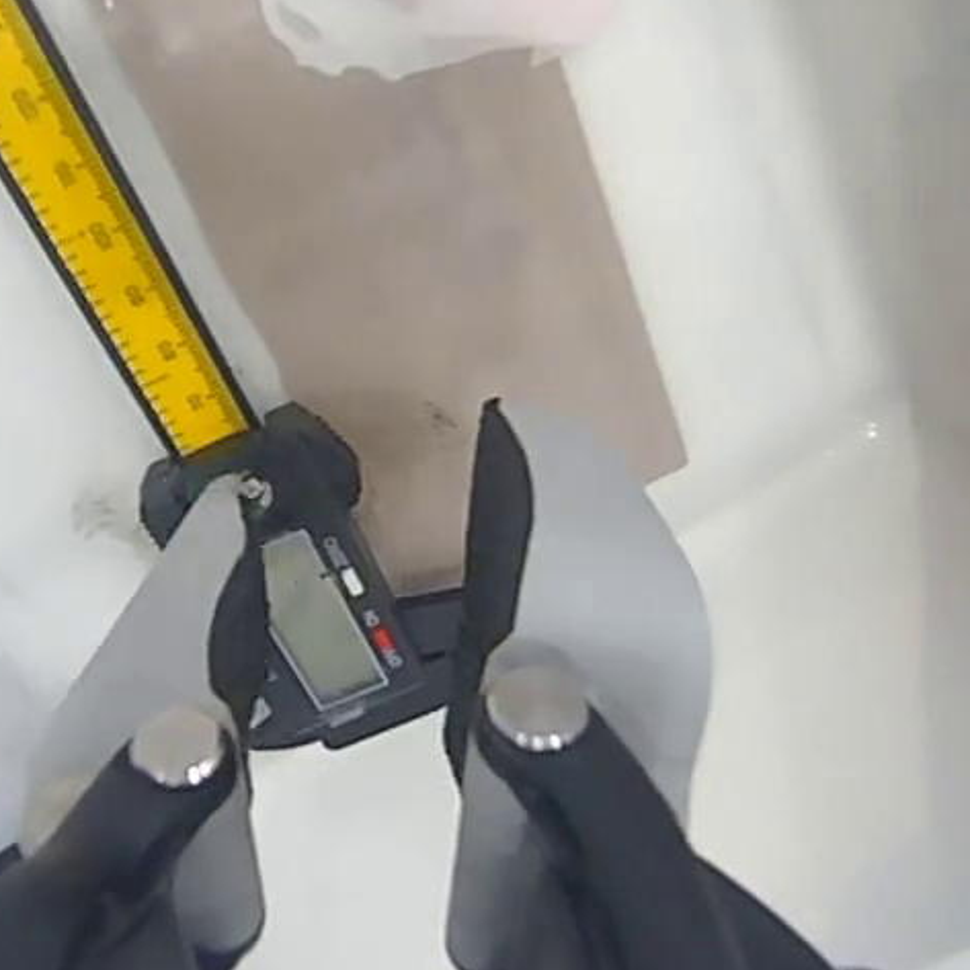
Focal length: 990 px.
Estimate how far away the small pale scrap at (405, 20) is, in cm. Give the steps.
Real span ≈ 5.0 cm
Endpoints: (269, 29), (613, 7)
Apparent span = √((613 − 269)² + (29 − 7)²) = 345 px
Depth = focal length × real span ÷ apparent span = 990 × 5.0 ÷ 345 = 14.3 cm
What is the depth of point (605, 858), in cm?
7.6
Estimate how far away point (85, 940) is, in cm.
7.2
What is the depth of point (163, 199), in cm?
14.7
